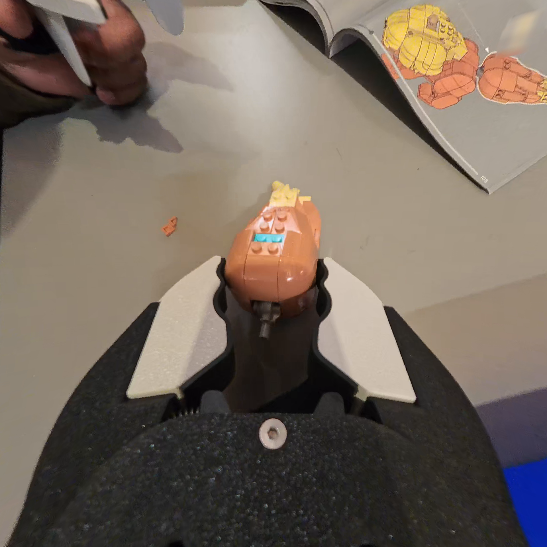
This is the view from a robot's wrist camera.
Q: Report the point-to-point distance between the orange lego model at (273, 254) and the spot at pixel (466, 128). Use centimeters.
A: Approximately 18 centimetres.
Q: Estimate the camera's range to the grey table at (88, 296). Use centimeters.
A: Approximately 17 centimetres.
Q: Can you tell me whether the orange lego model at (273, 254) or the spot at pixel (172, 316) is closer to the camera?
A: The spot at pixel (172, 316).
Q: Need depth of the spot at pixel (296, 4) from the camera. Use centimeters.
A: Approximately 20 centimetres.
